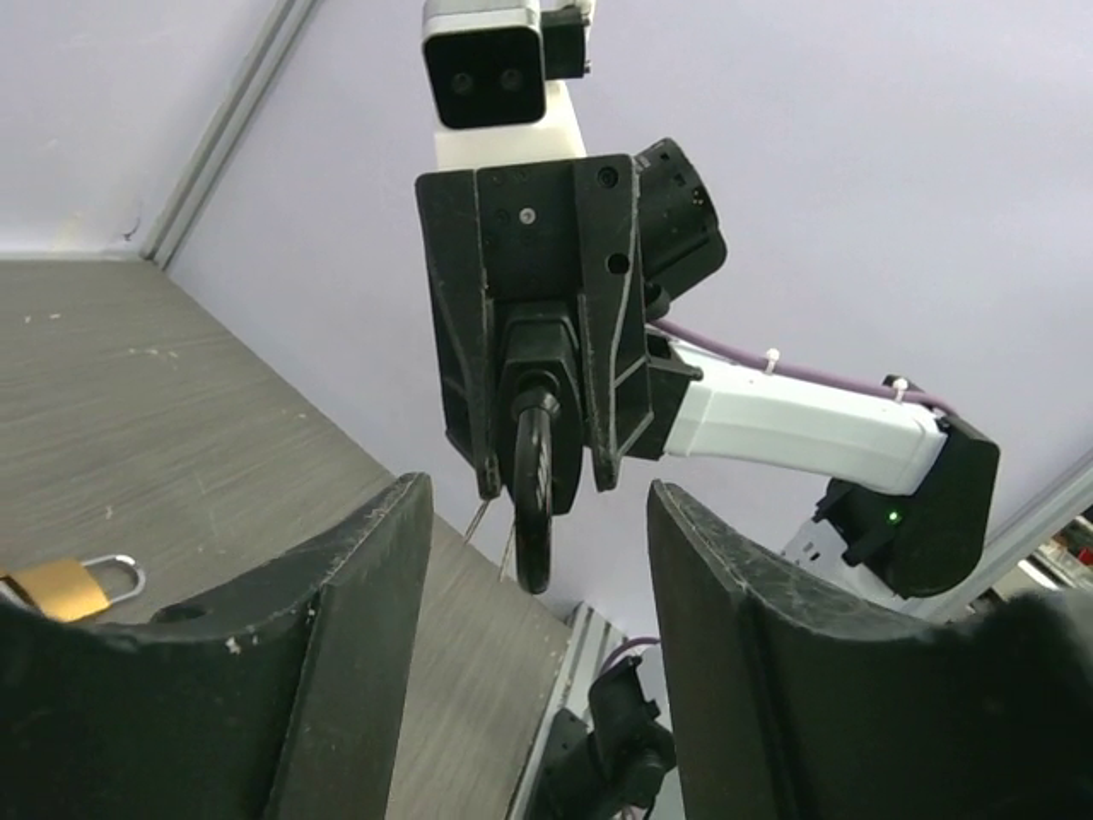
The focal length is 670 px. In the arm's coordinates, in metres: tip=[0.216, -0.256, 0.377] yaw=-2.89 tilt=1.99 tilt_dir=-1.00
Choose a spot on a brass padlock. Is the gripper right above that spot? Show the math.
Brass padlock: at (62, 590)
Where the gripper would land: (526, 502)
Offset right in the image ≈ -0.138 m
Offset up in the image ≈ 0.226 m (as if seen from straight overhead; perspective puts the point's pixel below the landing spot)
Image right, in the arm's axes = (cos(yaw), sin(yaw)) = (cos(-2.89), sin(-2.89)) = (-0.969, -0.249)
Image up, in the arm's axes = (-sin(yaw), cos(yaw)) = (0.249, -0.969)
Move = offset right * image right + offset up * image up = -0.138 * (-0.969, -0.249) + 0.226 * (0.249, -0.969) = (0.190, -0.185) m
New position = tip + move = (0.216, -0.256) + (0.190, -0.185) = (0.406, -0.441) m
Length of the move = sqrt(0.190^2 + (-0.185)^2) = 0.265 m
Lined up (within 0.02 m)? 0.265 >= 0.02, so no
